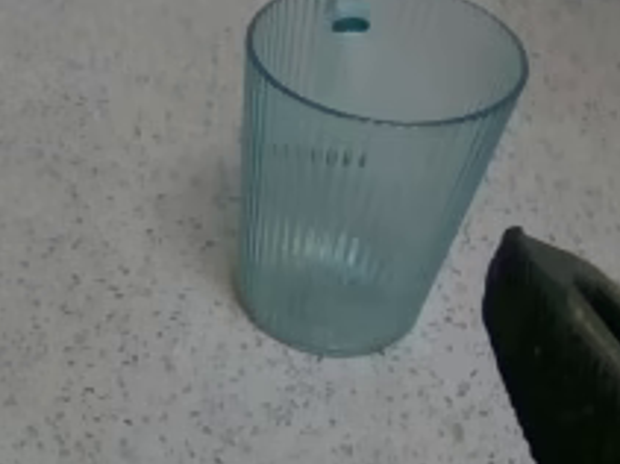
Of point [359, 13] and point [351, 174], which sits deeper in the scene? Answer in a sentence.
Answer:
When point [359, 13] and point [351, 174] are compared by camera distance, the farther is point [359, 13].
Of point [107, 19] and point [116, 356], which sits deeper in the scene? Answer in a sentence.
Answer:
When point [107, 19] and point [116, 356] are compared by camera distance, the farther is point [107, 19].
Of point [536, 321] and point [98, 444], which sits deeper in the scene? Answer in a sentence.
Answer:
When point [536, 321] and point [98, 444] are compared by camera distance, the farther is point [98, 444].
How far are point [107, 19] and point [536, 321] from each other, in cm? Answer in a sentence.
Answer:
Point [536, 321] lies at a distance from point [107, 19] of about 43.8 centimeters.
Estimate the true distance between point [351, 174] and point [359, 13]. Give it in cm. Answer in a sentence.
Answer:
As the crow flies, point [351, 174] to point [359, 13] is 8.0 centimeters.
